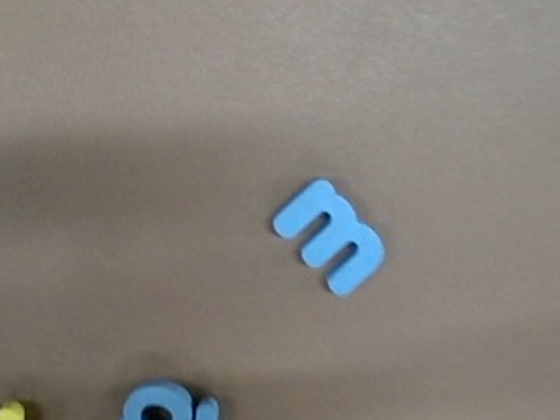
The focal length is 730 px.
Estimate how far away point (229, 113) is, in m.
0.240
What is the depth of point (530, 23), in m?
0.240
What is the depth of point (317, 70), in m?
0.238
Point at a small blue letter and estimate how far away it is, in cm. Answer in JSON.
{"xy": [315, 202], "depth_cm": 24.1}
